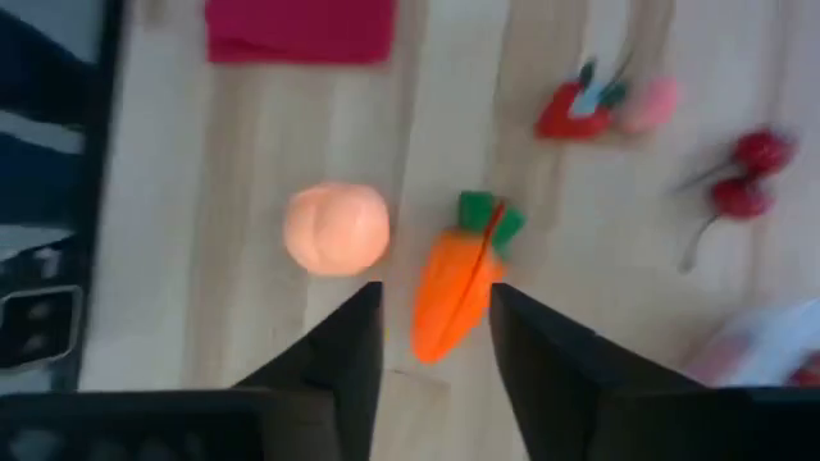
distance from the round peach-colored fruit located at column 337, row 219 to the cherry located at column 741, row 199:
21.7 centimeters
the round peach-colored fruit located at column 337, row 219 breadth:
5.7 centimeters
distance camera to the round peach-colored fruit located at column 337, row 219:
22.7 centimeters
